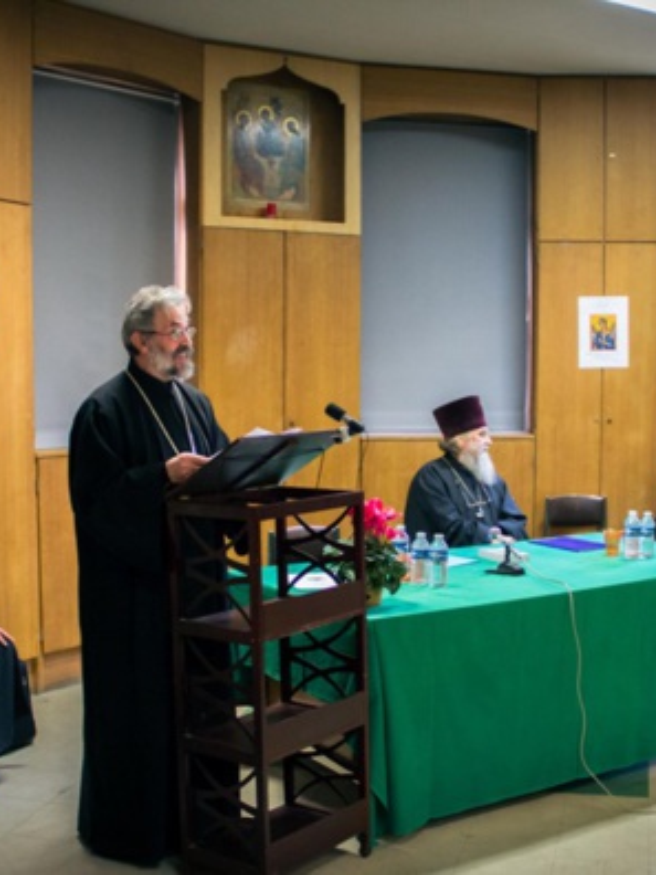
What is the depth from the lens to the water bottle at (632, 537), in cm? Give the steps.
Edge pixels: (632, 509), (631, 559)
Actual size across the view ≈ 19.8 cm
Size in pixels = sqrt((632 - 631)^2 + (559 - 509)^2) = 50 px
Focal length ≈ 1140 px
Distance from the camera = focal length * actual size / size in pixels = 1140 * 19.8 / 50 = 451.4 cm
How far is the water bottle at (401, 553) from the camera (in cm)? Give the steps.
Edge pixels: (397, 526), (409, 573)
Actual size across the view ≈ 16.6 cm
Size in pixels = sqrt((409 - 397)^2 + (573 - 526)^2) = 49 px
Distance from the camera = focal length * actual size / size in pixels = 1140 * 16.6 / 49 = 386.2 cm
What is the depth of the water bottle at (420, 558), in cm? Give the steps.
Edge pixels: (420, 531), (418, 584)
Actual size across the view ≈ 18.5 cm
Size in pixels = sqrt((420 - 418)^2 + (584 - 531)^2) = 53 px
Distance from the camera = focal length * actual size / size in pixels = 1140 * 18.5 / 53 = 397.9 cm
